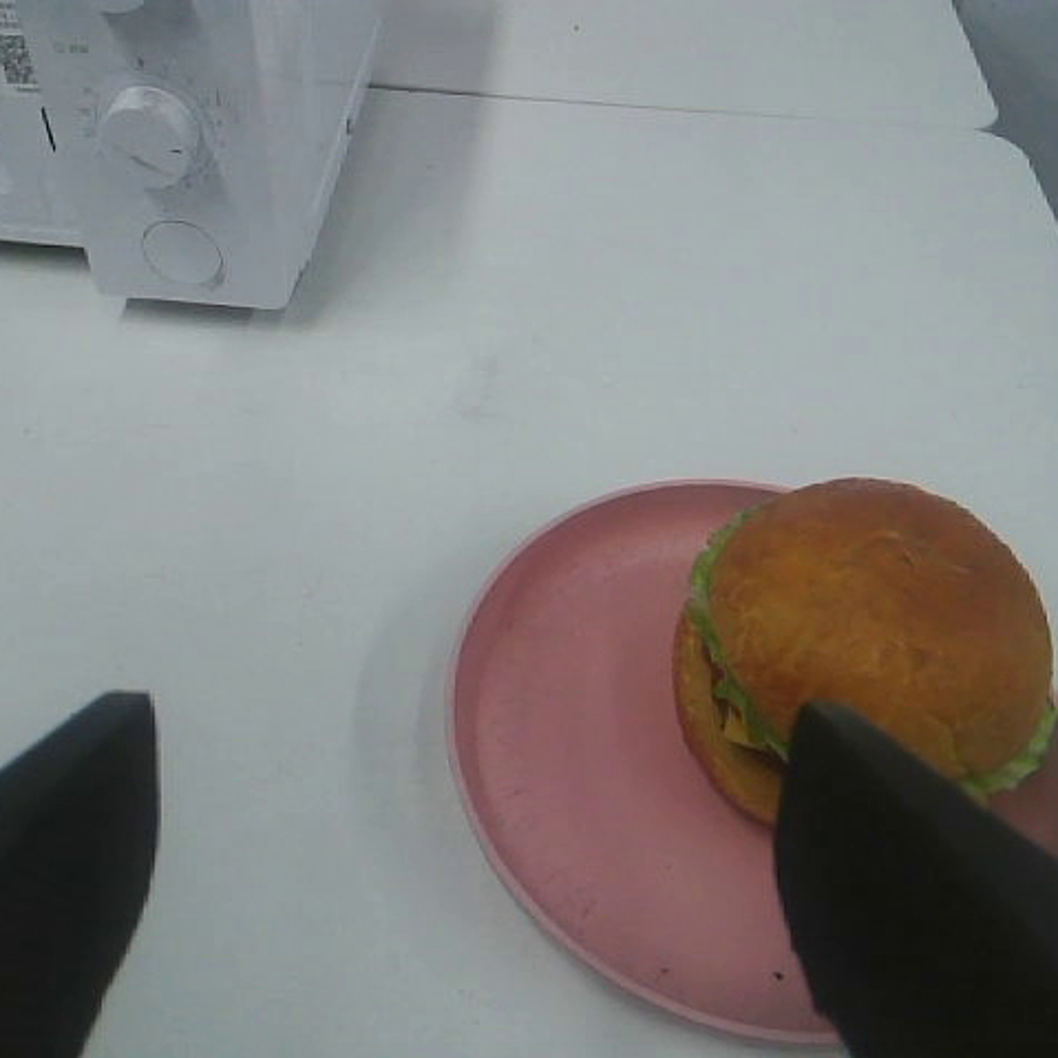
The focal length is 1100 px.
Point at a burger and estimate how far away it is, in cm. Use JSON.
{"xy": [871, 643], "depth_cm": 30.7}
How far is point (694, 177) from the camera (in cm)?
62.5
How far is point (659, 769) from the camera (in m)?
0.39
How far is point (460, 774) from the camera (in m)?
0.37
